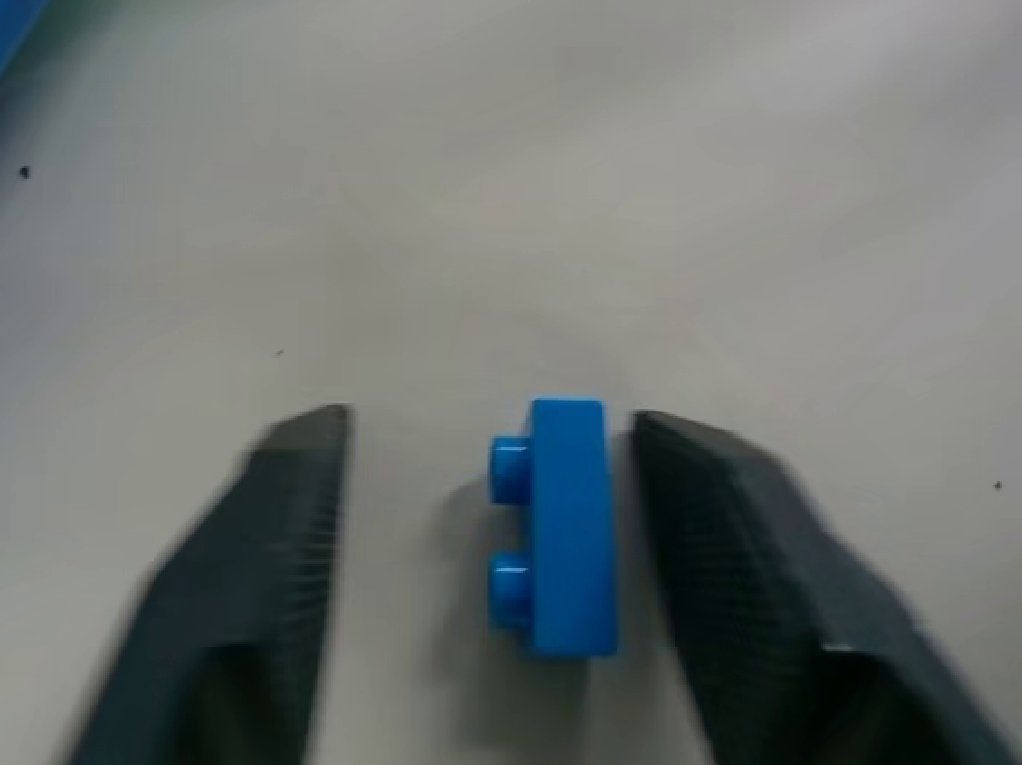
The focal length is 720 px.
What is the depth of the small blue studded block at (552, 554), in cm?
9.5
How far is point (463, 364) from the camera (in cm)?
11.4
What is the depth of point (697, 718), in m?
0.085
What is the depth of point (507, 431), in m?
0.108
